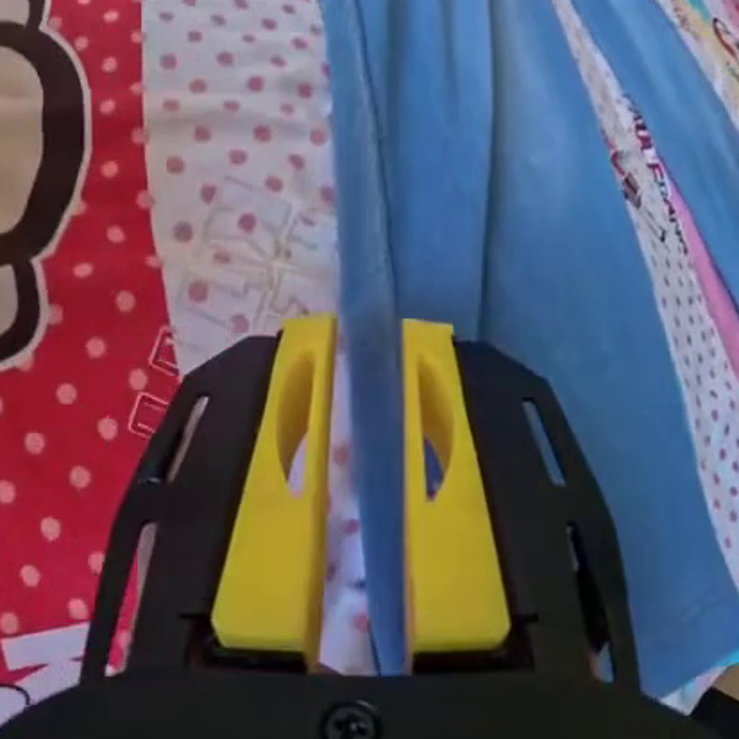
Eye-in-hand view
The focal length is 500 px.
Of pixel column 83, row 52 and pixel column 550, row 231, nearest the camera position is pixel column 83, row 52.
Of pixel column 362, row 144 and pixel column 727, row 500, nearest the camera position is pixel column 362, row 144.
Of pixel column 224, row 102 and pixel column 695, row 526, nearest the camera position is pixel column 224, row 102.
